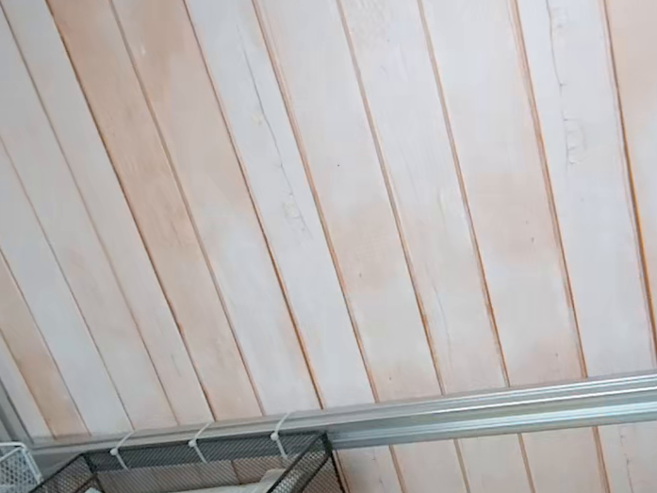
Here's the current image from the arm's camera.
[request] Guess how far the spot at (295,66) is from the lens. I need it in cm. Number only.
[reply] 59.1
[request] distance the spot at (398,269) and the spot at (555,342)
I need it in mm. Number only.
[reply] 160
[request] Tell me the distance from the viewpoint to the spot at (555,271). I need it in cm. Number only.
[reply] 52.5
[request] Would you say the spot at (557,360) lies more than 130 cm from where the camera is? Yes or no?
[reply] No
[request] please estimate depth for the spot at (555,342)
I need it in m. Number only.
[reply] 0.540
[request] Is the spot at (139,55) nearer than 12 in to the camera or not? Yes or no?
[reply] No
